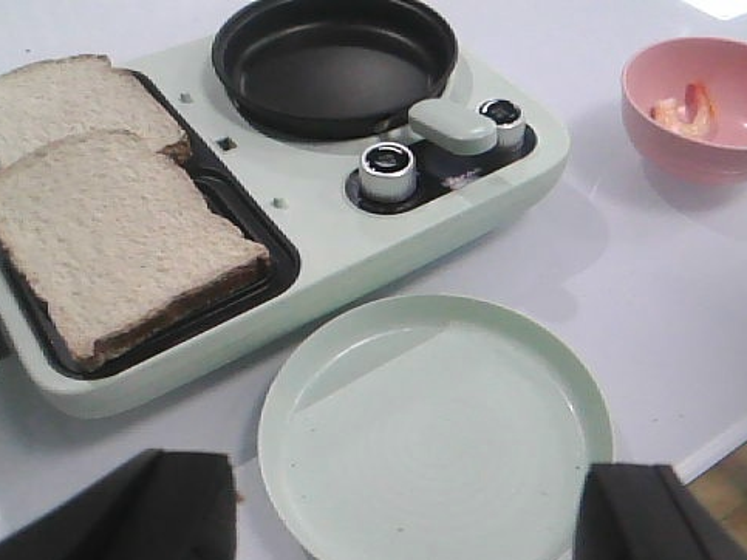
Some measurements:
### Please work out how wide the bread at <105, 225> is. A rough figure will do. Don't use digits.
Ten centimetres.

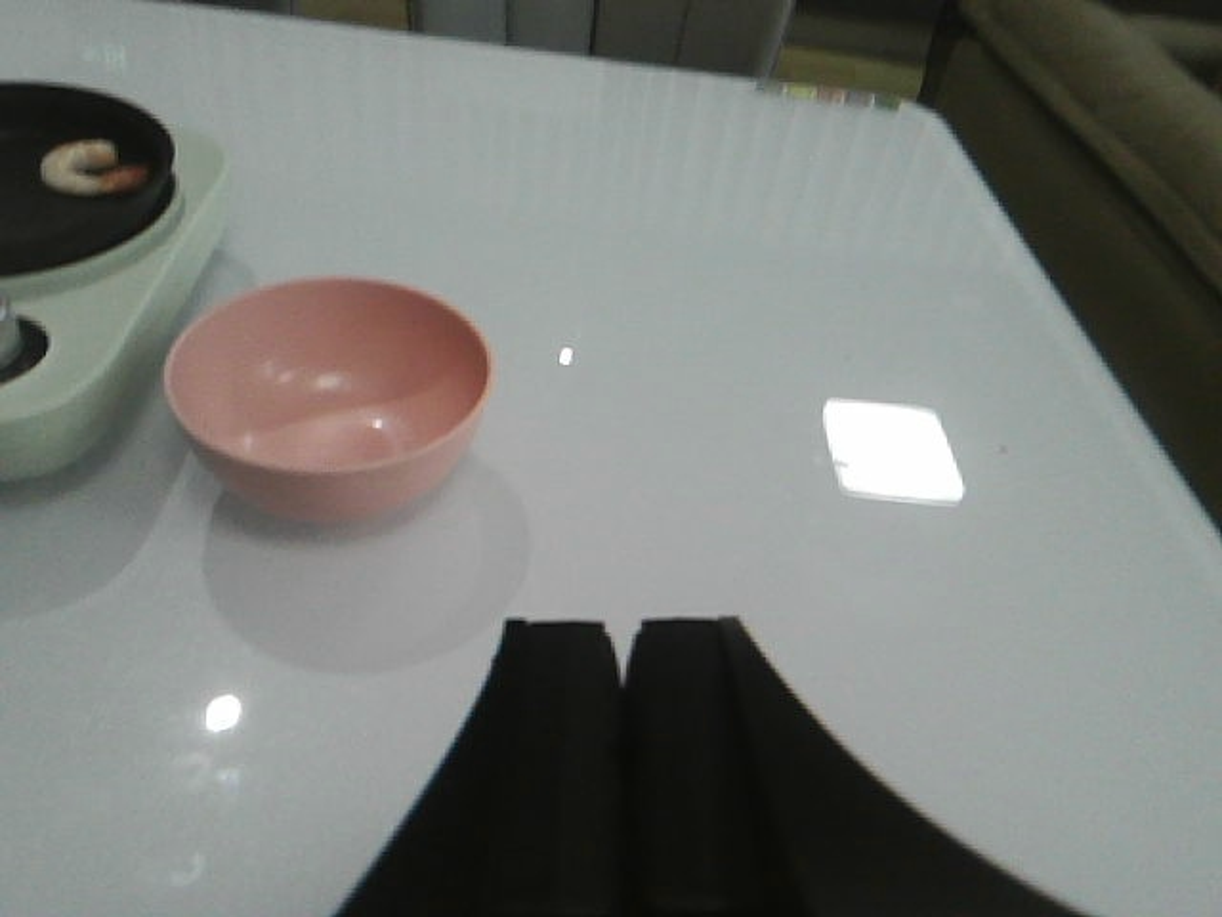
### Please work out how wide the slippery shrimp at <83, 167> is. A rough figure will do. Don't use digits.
Five centimetres.

